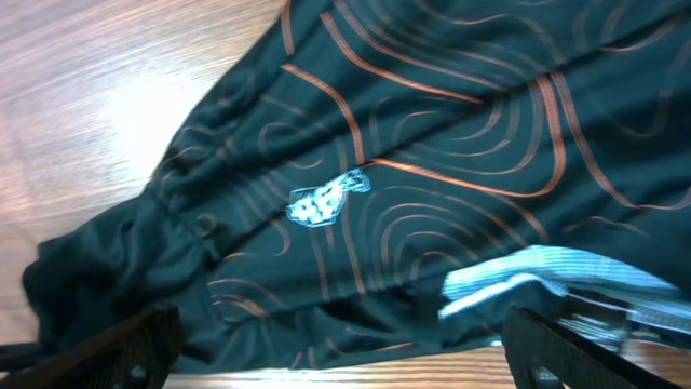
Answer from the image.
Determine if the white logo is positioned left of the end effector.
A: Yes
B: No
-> A
